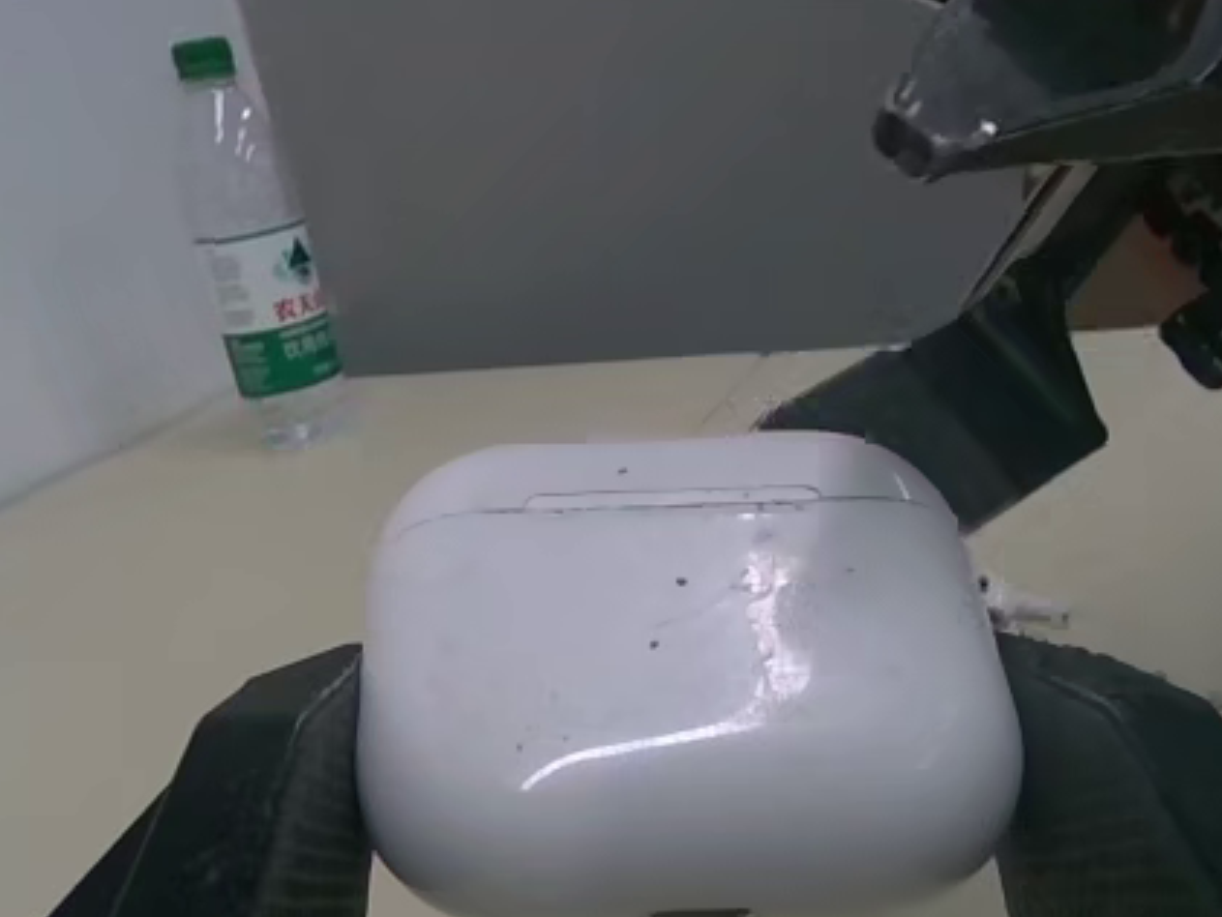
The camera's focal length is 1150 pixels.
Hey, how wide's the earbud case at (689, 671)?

About 49 mm.

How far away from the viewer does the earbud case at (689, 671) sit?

About 86 mm.

